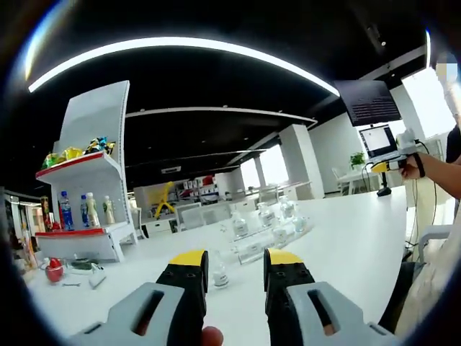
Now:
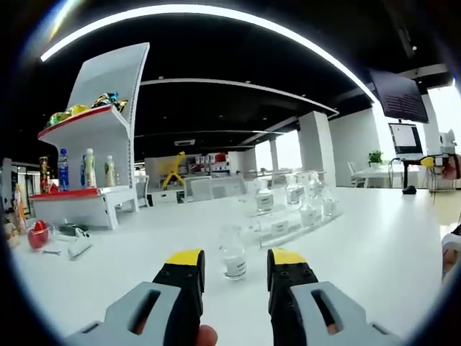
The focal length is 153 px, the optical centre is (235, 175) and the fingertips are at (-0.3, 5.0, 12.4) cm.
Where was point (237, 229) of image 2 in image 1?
[217, 252]
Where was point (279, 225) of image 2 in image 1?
[253, 246]
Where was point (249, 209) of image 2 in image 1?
[229, 236]
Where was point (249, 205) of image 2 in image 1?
[228, 233]
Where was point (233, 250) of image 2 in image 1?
[216, 268]
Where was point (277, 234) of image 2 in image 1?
[253, 253]
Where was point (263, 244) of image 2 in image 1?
[243, 261]
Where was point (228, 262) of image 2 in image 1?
[214, 275]
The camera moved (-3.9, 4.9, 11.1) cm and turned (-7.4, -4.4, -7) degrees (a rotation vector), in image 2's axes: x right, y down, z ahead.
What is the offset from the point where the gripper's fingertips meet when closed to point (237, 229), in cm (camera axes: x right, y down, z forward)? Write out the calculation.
Same point in image 1: (217, 252)
Lens distortion: too large to triangulate
Estimated depth ≈ 22.7 cm
Right of the camera ≈ 0.3 cm
Down from the camera ≈ 8.3 cm
From the fingertips = (right, down, depth) - fingertips = (0.3, 8.3, 22.7) - (-0.3, 5.0, 12.4) = (0.6, 3.3, 10.3) cm
Between the fingers? no
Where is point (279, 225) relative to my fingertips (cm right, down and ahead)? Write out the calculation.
Same point in image 1: (253, 246)
Lens distortion: too large to triangulate
Estimated depth ≈ 33.6 cm
Right of the camera ≈ 10.3 cm
Down from the camera ≈ 11.7 cm
From the fingertips = (right, down, depth) - fingertips = (10.3, 11.7, 33.6) - (-0.3, 5.0, 12.4) = (10.6, 6.7, 21.2) cm
Between the fingers? no
